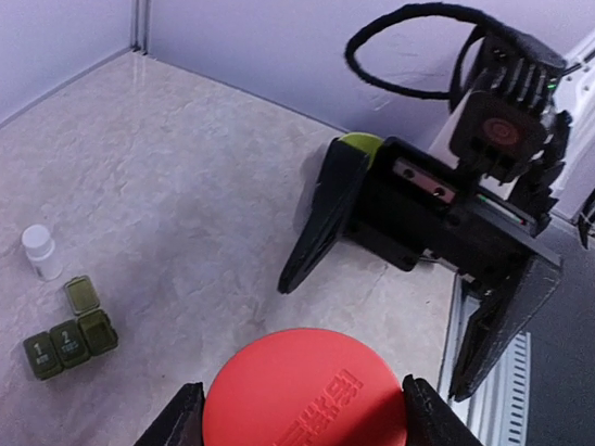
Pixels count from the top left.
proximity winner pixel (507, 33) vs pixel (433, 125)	pixel (507, 33)
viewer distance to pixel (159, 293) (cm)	37.4
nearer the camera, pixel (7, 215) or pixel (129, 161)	pixel (7, 215)
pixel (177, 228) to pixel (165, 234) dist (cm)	1.7
